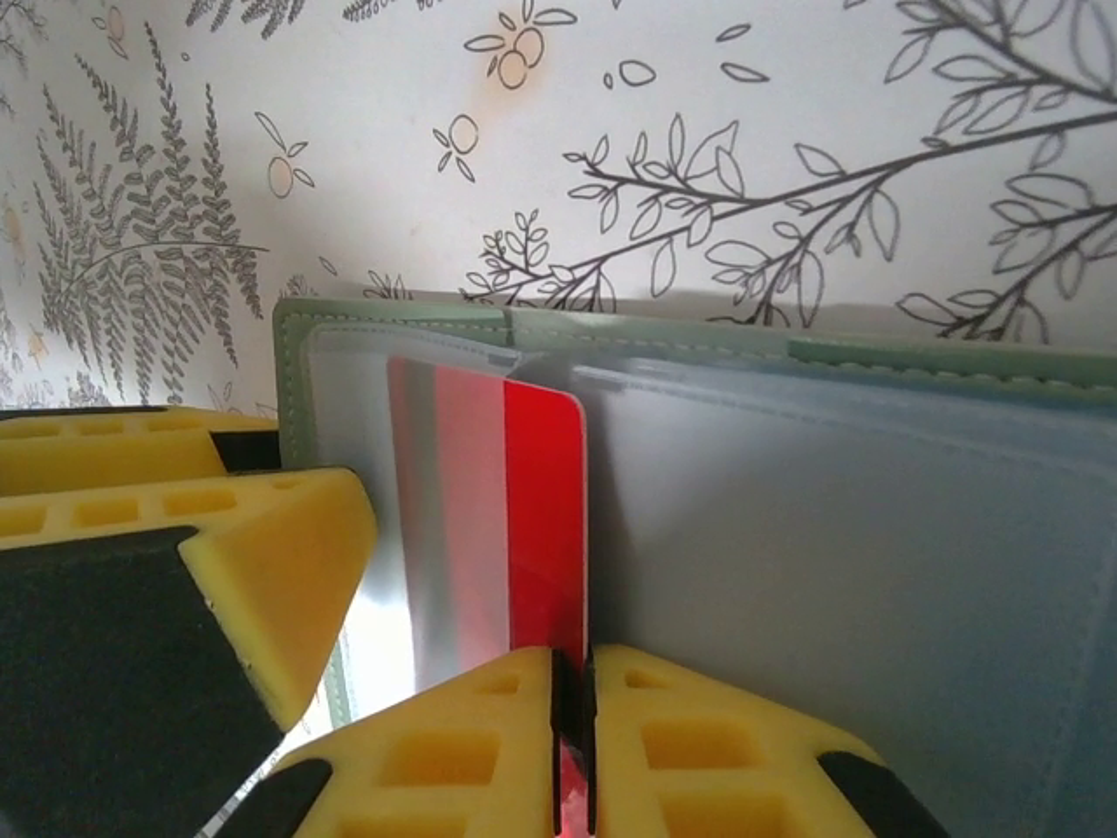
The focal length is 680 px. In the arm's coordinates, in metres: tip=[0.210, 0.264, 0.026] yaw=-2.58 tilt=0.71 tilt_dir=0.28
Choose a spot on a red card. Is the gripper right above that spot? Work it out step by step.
Red card: pixel (545, 507)
Spot straight below the gripper: (611, 647)
Offset right in the picture ~ -0.008 m
Offset up in the picture ~ 0.021 m
Picture right, in the arm's axes = (cos(yaw), sin(yaw)) = (cos(-2.58), sin(-2.58)) = (-0.846, -0.533)
Picture up, in the arm's axes = (-sin(yaw), cos(yaw)) = (0.533, -0.846)
Move = offset right * picture right + offset up * picture up = -0.008 * (-0.846, -0.533) + 0.021 * (0.533, -0.846) = (0.018, -0.014) m
Target = tip + move = (0.210, 0.264) + (0.018, -0.014) = (0.228, 0.250) m
Length of the move = sqrt(0.018**2 + (-0.014)**2) = 0.023 m
Lined up (within 0.02 m)? 0.023 >= 0.02, so no
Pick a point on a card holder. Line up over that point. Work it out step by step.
Card holder: pixel (838, 524)
Spot straight below the gripper: (611, 647)
Offset right in the picture ~ 0.030 m
Offset up in the picture ~ 0.027 m
Picture right, in the arm's axes = (cos(yaw), sin(yaw)) = (cos(-2.58), sin(-2.58)) = (-0.846, -0.533)
Picture up, in the arm's axes = (-sin(yaw), cos(yaw)) = (0.533, -0.846)
Move = offset right * picture right + offset up * picture up = 0.030 * (-0.846, -0.533) + 0.027 * (0.533, -0.846) = (-0.011, -0.039) m
Target = tip + move = (0.210, 0.264) + (-0.011, -0.039) = (0.199, 0.225) m
Length of the move = sqrt((-0.011)**2 + (-0.039)**2) = 0.041 m
Lined up already (within 0.02 m)? 0.041 >= 0.02, so no
